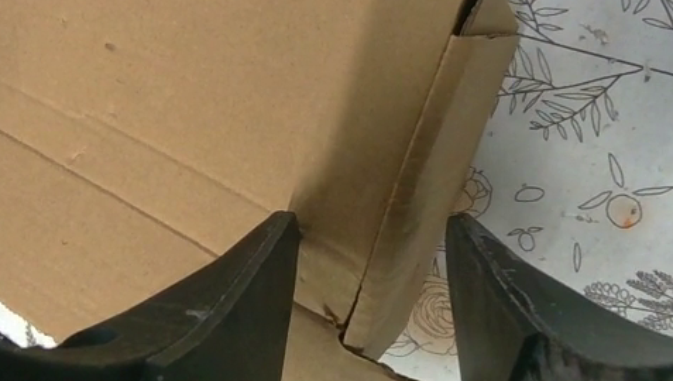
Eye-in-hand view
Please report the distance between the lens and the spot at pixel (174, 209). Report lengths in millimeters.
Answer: approximately 167 mm
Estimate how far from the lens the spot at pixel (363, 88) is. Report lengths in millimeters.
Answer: approximately 136 mm
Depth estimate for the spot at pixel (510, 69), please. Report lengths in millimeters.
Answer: approximately 169 mm
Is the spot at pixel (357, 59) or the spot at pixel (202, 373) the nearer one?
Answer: the spot at pixel (202, 373)
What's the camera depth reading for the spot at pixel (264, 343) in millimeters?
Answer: approximately 111 mm
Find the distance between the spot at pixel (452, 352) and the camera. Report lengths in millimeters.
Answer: approximately 195 mm
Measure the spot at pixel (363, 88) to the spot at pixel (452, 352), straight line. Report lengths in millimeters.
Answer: approximately 99 mm
